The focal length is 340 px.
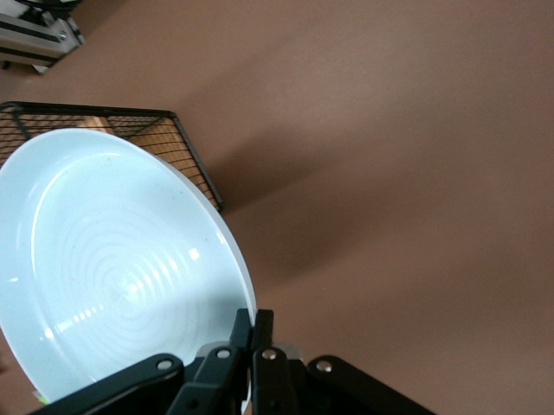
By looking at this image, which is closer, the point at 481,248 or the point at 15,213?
the point at 15,213

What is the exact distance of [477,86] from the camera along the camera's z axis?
0.395 m

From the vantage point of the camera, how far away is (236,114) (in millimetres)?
457

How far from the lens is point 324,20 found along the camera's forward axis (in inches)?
15.98

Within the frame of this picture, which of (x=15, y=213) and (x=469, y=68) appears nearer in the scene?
(x=15, y=213)

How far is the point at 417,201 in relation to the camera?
1.454 ft

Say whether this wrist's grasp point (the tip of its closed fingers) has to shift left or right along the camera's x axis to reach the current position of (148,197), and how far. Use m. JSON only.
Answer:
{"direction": "left", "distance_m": 0.056}

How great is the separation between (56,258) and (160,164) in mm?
111

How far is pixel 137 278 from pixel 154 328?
0.106 feet

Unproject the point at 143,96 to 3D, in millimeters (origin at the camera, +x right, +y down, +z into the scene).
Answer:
(-194, -161, 475)

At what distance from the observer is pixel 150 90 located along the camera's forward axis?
471mm

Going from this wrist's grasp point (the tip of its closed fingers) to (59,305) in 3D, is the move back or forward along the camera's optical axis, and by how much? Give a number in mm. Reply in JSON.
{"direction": "forward", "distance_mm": 48}

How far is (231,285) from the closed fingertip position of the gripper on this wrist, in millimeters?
25

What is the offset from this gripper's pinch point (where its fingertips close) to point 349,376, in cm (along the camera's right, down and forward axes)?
(3.3, -0.7, -5.9)

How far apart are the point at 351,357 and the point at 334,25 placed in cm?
47.6

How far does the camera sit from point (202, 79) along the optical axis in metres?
0.453

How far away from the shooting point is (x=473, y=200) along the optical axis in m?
0.430

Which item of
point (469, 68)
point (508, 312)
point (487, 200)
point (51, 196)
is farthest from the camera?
point (508, 312)

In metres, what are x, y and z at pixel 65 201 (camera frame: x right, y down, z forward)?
(-0.121, -0.004, 0.188)

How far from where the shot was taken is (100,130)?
332mm

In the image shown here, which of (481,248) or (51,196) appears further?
(481,248)

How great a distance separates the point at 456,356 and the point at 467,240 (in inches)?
7.22

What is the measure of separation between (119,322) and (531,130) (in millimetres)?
474

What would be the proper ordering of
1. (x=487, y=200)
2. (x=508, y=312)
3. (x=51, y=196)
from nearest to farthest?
(x=51, y=196), (x=487, y=200), (x=508, y=312)

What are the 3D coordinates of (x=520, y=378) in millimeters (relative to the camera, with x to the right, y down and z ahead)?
(351, 247, 483)

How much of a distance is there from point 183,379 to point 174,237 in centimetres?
8.0

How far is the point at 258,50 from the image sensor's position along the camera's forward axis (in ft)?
1.409
